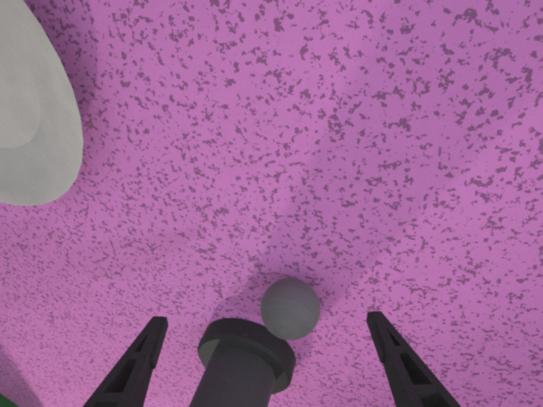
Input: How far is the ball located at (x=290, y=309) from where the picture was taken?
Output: 25.4 cm
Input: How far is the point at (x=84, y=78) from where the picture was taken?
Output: 23.5 cm
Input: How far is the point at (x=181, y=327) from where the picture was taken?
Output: 37.3 cm
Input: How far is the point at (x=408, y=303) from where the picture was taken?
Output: 26.9 cm
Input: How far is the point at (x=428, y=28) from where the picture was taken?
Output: 16.9 cm
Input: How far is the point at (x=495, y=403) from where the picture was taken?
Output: 30.6 cm
